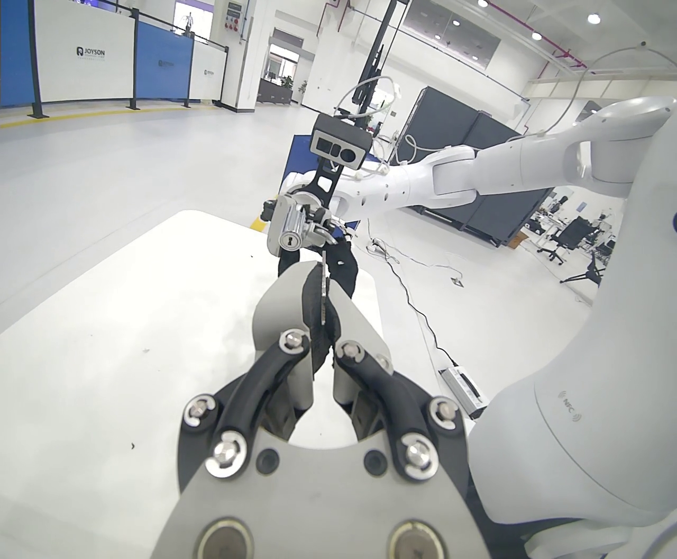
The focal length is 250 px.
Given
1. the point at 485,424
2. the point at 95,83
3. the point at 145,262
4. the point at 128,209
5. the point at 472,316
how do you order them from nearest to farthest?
the point at 485,424, the point at 145,262, the point at 128,209, the point at 472,316, the point at 95,83

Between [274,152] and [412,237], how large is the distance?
95.85 inches

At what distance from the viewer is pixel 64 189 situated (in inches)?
60.56

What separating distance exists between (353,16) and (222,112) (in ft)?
11.548

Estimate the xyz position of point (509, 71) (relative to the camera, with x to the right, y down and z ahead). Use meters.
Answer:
(3.990, -4.556, 4.989)

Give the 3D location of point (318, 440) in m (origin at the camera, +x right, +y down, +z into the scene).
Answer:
(-0.007, 0.223, 0.355)

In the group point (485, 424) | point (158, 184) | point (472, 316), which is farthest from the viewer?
point (472, 316)

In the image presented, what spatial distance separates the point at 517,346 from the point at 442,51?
6124 millimetres

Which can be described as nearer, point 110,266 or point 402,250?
point 110,266

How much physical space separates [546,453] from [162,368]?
1.733ft

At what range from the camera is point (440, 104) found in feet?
10.437

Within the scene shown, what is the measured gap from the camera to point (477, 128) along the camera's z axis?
10.643 feet

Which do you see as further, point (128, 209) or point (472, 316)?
point (472, 316)

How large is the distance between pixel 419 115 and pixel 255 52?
3467mm

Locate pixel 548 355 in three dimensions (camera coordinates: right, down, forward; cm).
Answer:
(201.8, 64.1, 215.9)

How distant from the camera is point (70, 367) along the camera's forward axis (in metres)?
0.310

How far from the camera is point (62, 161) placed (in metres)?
1.761

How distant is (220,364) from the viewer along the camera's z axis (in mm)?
393

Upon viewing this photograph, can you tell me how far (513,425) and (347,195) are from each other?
44.1cm

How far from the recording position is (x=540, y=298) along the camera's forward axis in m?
3.148

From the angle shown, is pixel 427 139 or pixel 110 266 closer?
pixel 110 266

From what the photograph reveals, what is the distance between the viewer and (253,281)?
574mm

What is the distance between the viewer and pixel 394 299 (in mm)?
1996
